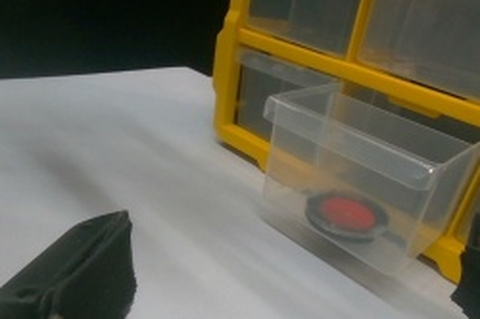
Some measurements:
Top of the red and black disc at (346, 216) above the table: 0.06 m
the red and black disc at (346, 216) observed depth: 0.27 m
